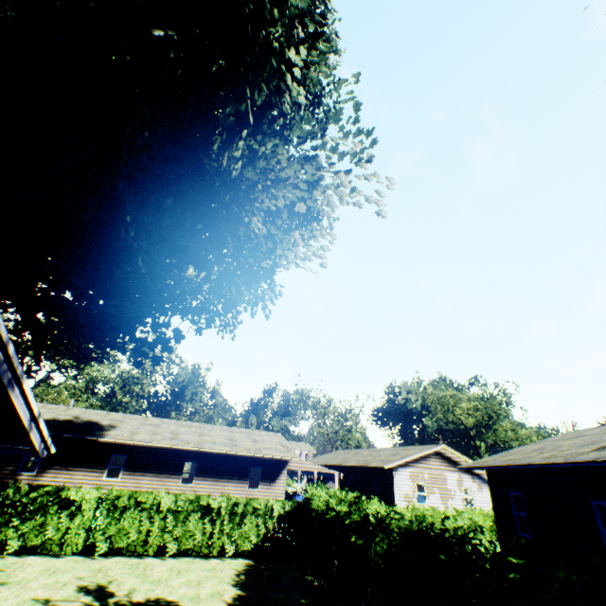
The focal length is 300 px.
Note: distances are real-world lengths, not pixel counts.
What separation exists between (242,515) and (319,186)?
50.7 ft

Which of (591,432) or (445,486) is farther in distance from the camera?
(445,486)

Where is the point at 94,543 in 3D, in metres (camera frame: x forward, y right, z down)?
(12.01, -8.27, 9.55)

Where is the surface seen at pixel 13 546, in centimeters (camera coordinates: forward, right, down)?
(1222, -1167, 983)

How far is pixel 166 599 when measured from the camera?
8.88 metres

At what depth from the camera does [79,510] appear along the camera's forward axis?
12.2m

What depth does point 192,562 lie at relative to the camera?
12281 mm

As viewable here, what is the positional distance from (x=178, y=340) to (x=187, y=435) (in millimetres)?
12569

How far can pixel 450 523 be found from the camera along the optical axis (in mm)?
17234

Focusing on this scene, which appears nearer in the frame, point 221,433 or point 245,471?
point 245,471

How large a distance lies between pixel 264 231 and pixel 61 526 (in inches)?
560

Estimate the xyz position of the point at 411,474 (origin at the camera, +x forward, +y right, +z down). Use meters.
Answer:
(25.88, 9.26, 14.68)

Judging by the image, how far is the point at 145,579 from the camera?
10.2 metres

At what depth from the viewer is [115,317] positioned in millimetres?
14844

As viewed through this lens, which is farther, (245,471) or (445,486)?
(445,486)

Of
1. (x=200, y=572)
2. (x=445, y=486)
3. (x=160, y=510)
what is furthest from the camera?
(x=445, y=486)

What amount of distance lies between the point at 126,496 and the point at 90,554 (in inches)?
86.8

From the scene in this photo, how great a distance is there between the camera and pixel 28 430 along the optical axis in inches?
184

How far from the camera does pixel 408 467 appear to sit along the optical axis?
85.6ft

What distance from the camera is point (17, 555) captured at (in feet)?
37.2

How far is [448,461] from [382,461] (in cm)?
634

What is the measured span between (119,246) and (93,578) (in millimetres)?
10926

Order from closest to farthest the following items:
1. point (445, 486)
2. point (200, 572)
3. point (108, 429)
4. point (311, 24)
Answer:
point (311, 24) → point (200, 572) → point (108, 429) → point (445, 486)
